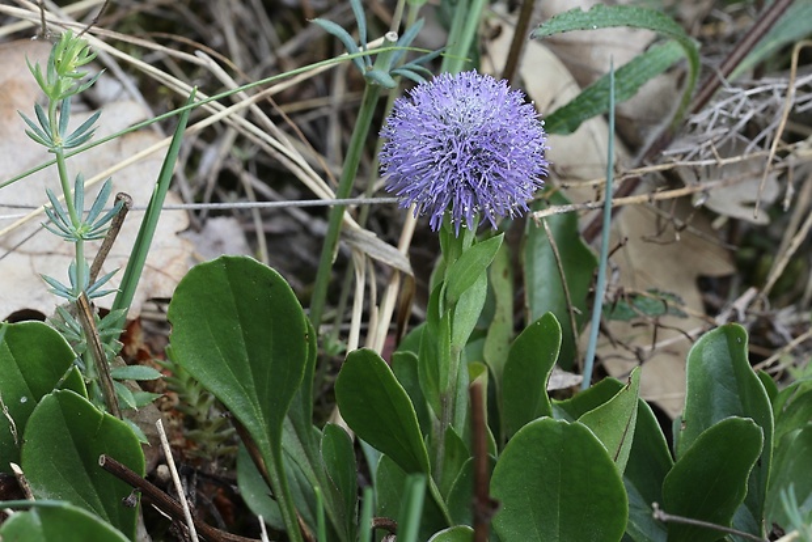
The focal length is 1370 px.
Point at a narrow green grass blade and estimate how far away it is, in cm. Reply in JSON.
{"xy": [604, 241], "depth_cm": 15.1}
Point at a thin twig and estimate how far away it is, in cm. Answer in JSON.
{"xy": [637, 198], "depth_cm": 17.5}
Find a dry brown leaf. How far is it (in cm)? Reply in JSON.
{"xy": [631, 227], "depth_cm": 19.7}
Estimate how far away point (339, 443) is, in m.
0.143
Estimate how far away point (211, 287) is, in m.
0.135
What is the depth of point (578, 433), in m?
0.125
